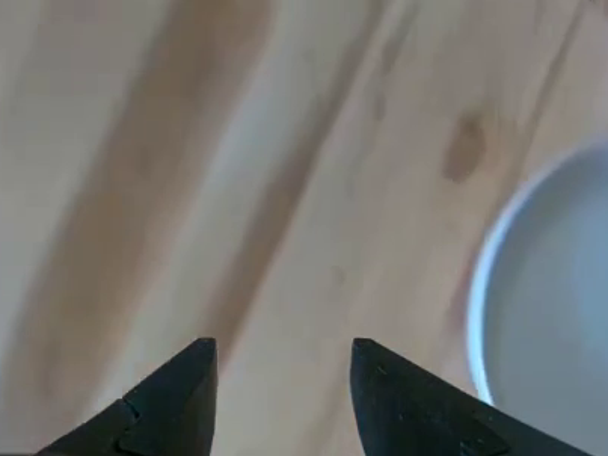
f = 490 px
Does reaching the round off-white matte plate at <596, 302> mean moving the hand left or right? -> Should be right.
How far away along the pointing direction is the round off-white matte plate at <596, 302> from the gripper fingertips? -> 13.5 centimeters ahead.
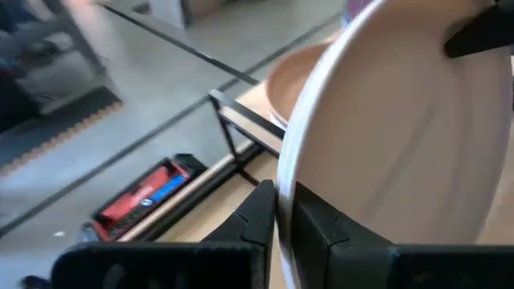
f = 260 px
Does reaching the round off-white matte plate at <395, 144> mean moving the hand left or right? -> Should be right.
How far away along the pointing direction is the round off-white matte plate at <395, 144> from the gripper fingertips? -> 3.6 centimeters ahead.
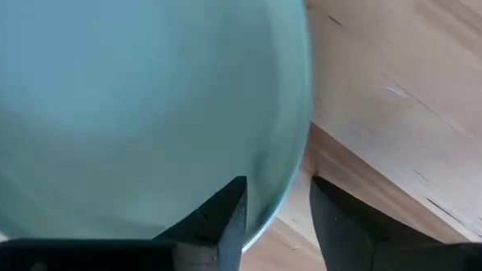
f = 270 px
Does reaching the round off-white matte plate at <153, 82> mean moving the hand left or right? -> Should be left.
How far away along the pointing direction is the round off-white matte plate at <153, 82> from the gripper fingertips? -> 1.2 centimeters ahead.
